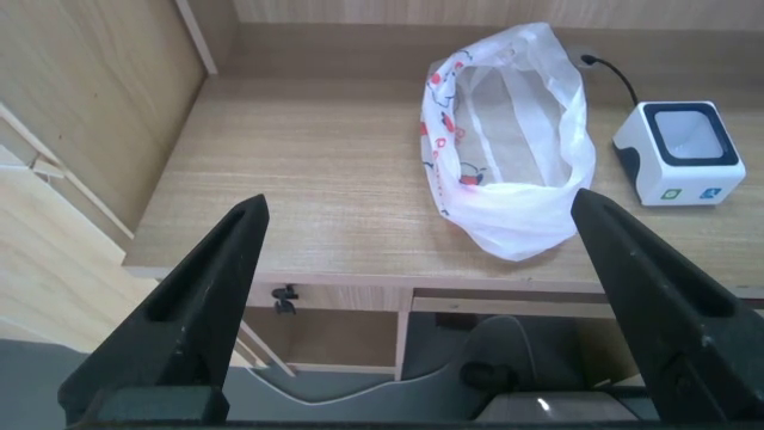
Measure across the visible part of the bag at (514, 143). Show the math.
Physical span ≈ 20.5 cm
Edge pixels: (423, 160), (585, 130)
Span in pixels = √((585 - 423)² + (160 - 130)²) = 165 px
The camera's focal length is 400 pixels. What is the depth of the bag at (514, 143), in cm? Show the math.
Distance = focal length · physical span / span in pixels = 400 · 20.5 / 165 = 49.7 cm
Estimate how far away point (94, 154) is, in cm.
42.0
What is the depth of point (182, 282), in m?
0.094
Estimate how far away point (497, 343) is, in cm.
106.6
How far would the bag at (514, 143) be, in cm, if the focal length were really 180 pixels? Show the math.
Distance = focal length · physical span / span in pixels = 180 · 20.5 / 165 = 22.4 cm
